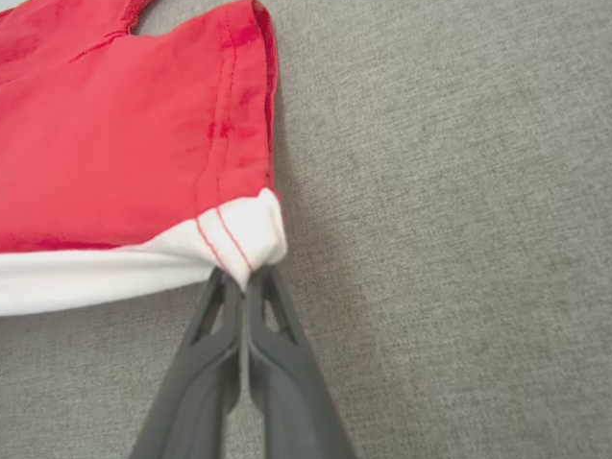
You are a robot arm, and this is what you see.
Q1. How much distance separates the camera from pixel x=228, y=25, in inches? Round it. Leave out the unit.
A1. 8

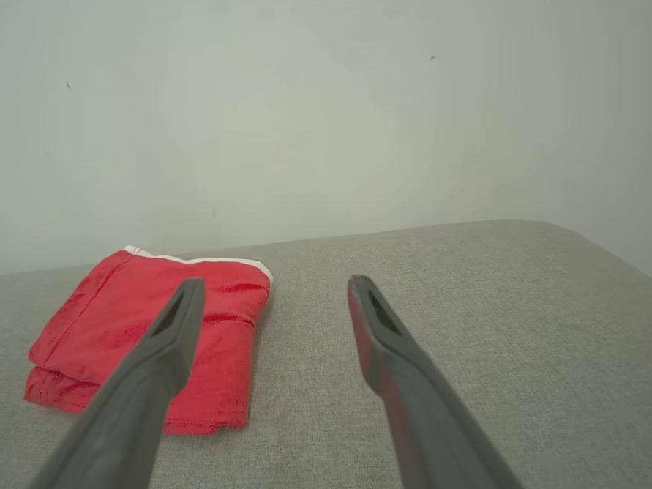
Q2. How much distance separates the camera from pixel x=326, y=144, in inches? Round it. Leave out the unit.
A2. 24

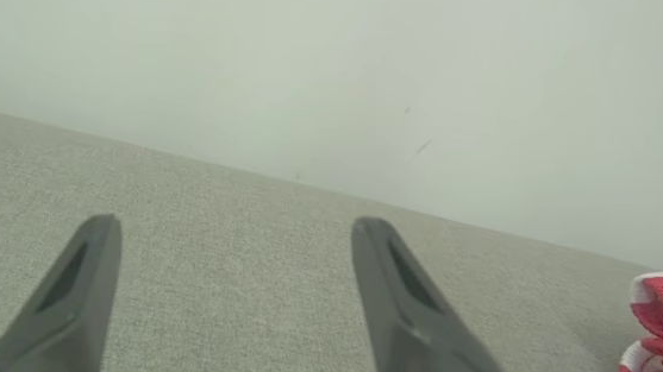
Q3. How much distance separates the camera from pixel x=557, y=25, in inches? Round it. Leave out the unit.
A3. 24

